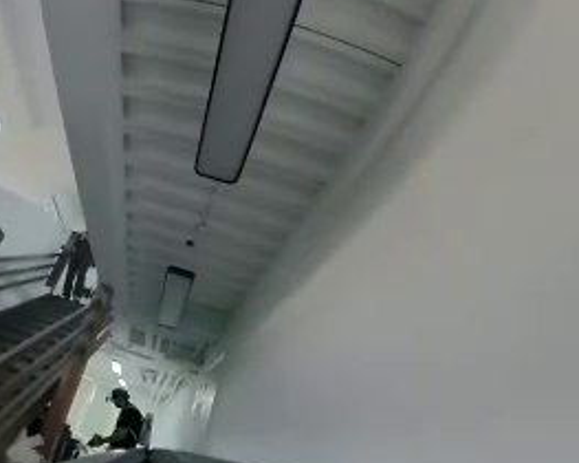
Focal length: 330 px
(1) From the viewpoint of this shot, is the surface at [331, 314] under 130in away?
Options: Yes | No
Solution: Yes
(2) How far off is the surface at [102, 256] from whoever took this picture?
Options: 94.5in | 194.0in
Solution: 94.5in
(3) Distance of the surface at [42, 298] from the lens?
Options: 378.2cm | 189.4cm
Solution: 378.2cm
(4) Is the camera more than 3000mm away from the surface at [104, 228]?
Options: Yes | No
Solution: No
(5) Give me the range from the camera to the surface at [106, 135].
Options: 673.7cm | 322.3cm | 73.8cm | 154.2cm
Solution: 154.2cm
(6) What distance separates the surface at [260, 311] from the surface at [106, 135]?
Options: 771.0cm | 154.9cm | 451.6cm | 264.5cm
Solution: 154.9cm
